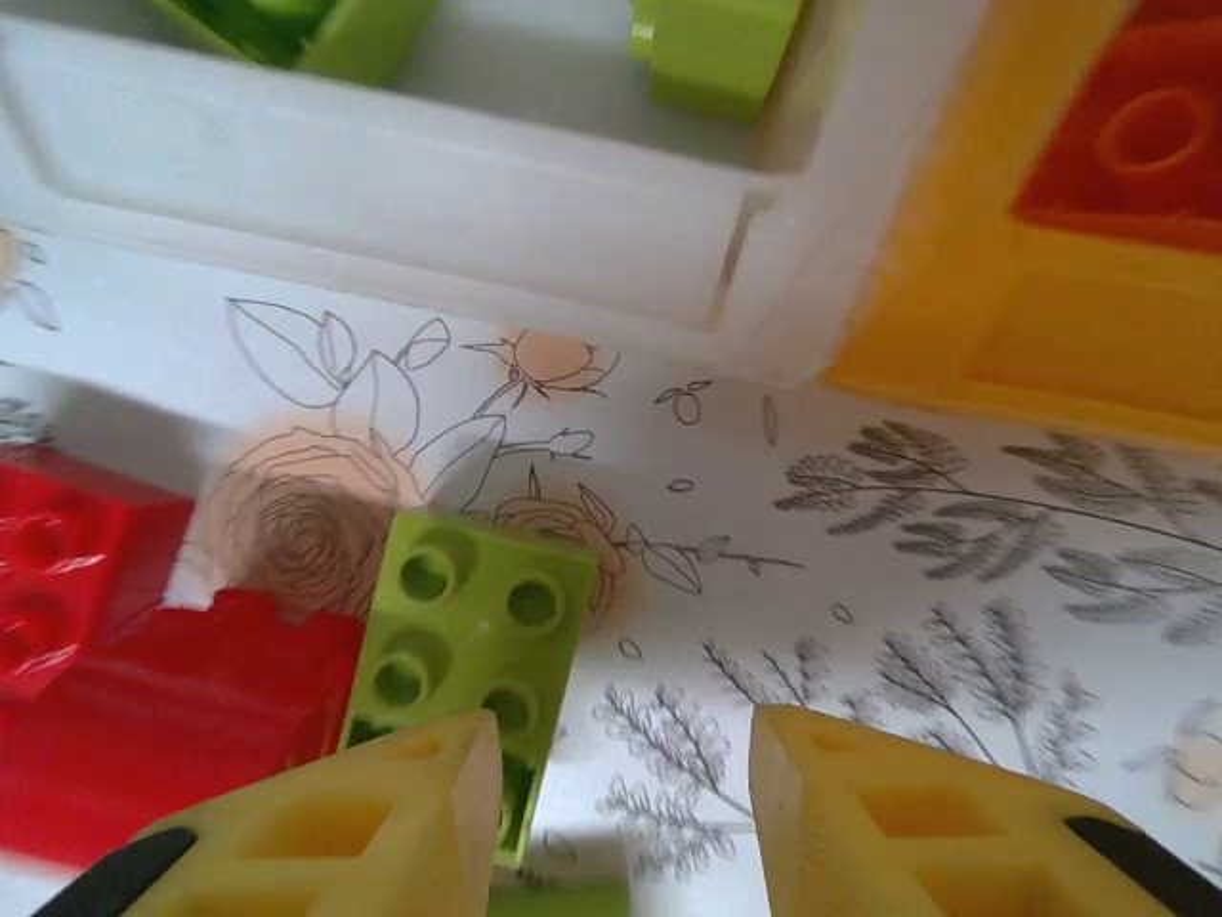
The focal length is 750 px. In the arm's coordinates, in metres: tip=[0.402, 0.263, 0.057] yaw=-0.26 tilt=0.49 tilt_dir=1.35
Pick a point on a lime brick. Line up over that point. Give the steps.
Lime brick: at (457, 640)
Spot straight below the gripper: (628, 673)
Error right in the picture ≈ -0.025 m
Error up in the picture ≈ 0.009 m
Picture right, in the arm's axes = (cos(yaw), sin(yaw)) = (cos(-0.26), sin(-0.26)) = (0.966, -0.257)
Picture up, in the arm's axes = (-sin(yaw), cos(yaw)) = (0.257, 0.966)
Move = error right * picture right + error up * picture up = -0.025 * (0.966, -0.257) + 0.009 * (0.257, 0.966) = (-0.022, 0.015) m
Target = tip + move = (0.402, 0.263) + (-0.022, 0.015) = (0.380, 0.278) m
Length of the move = sqrt((-0.022)^2 + 0.015^2) = 0.027 m
Lined up before moving (within 0.02 m)? 0.027 >= 0.02, so no
